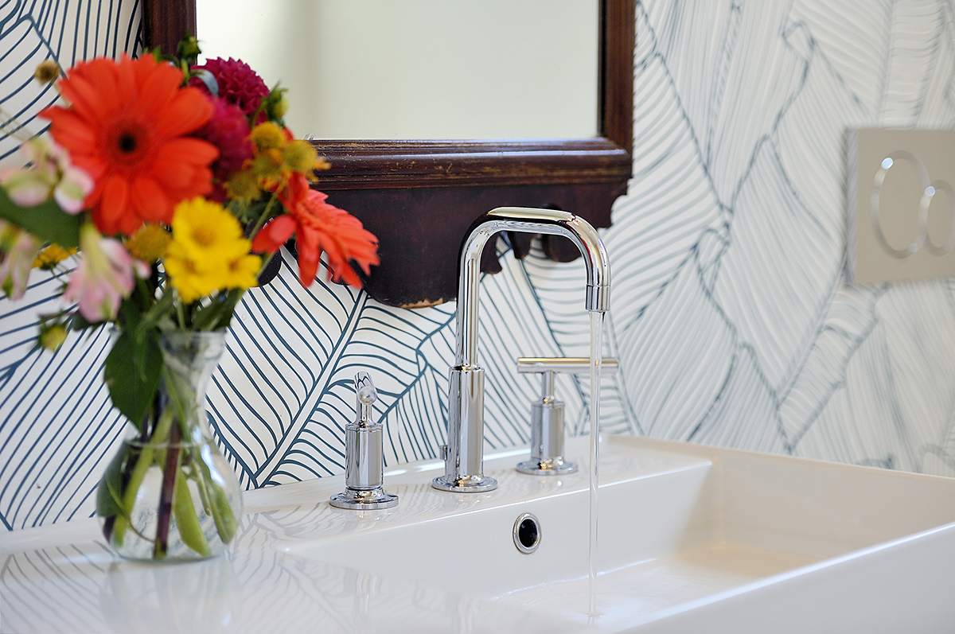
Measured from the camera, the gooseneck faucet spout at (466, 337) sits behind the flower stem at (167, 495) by 24 centimetres.
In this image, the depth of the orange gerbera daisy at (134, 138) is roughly 91 centimetres.
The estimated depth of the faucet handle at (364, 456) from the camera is 119 centimetres.
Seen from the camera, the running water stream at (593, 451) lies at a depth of 118 centimetres.
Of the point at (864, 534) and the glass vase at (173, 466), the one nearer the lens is the glass vase at (173, 466).
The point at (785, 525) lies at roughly 134 centimetres from the camera.
